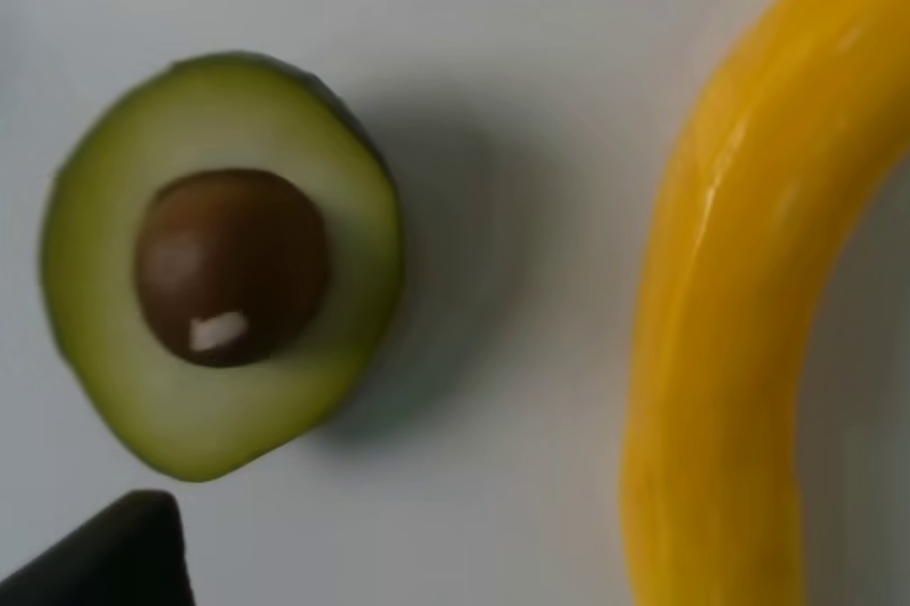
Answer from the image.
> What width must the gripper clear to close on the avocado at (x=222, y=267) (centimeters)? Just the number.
7.5
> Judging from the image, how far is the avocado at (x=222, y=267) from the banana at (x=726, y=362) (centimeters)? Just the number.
9.9
